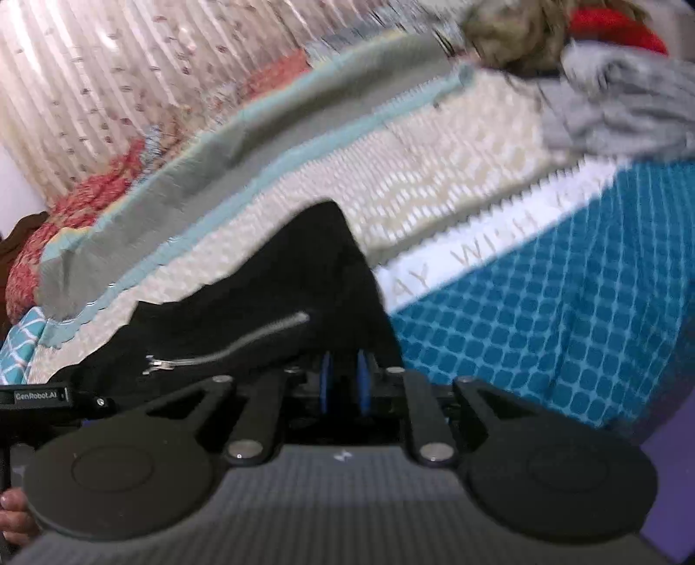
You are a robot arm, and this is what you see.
<question>Let me know the depth of the spot at pixel (140, 64).
1) 24.0 inches
2) 38.0 inches</question>
<answer>2)</answer>
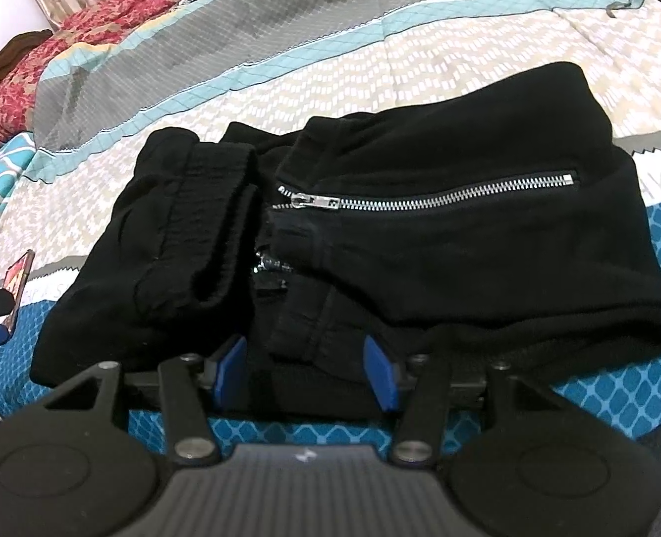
<question>Let me know the depth of the spot at pixel (81, 298).
1) 3.8 inches
2) 11.6 inches
3) 8.0 inches
4) 5.5 inches</question>
<answer>3)</answer>
